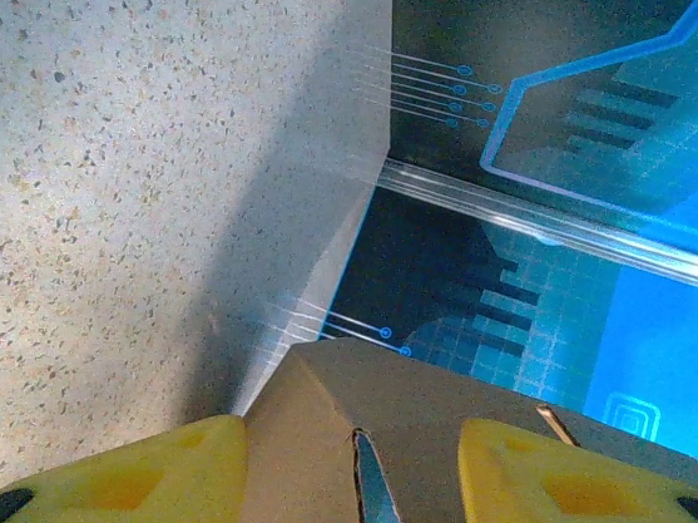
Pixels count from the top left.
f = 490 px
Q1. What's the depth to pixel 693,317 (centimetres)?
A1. 74.8cm

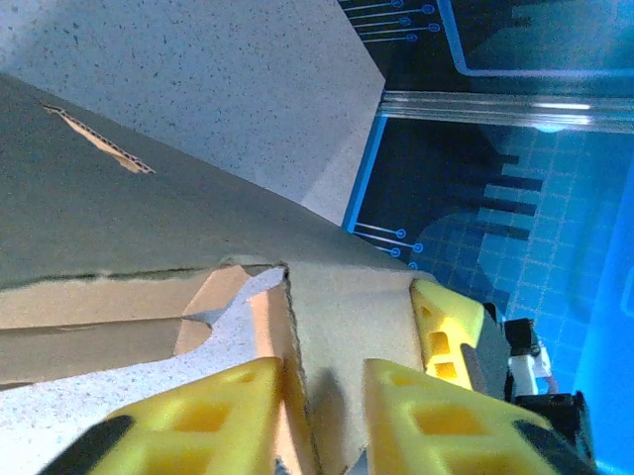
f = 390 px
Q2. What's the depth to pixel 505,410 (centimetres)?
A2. 6.5cm

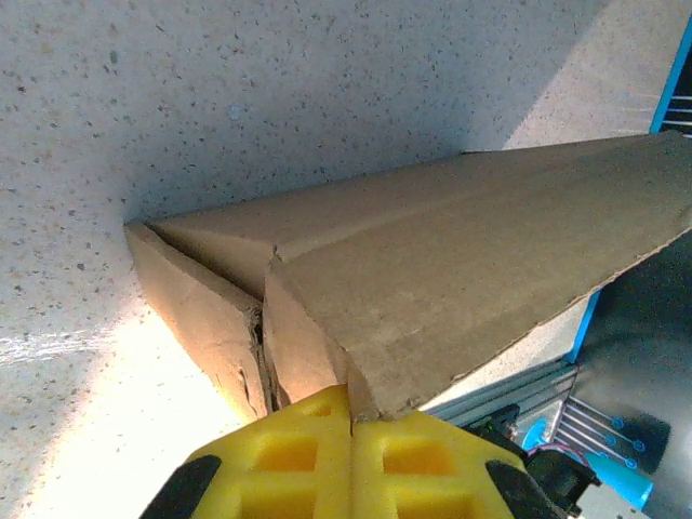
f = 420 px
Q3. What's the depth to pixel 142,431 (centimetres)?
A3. 26.9cm

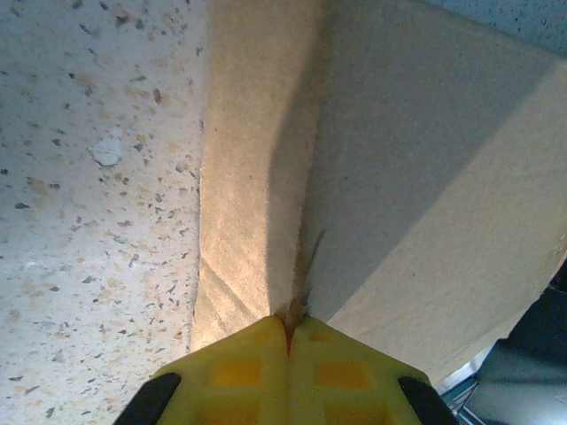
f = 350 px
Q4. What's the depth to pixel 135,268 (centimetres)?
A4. 11.2cm

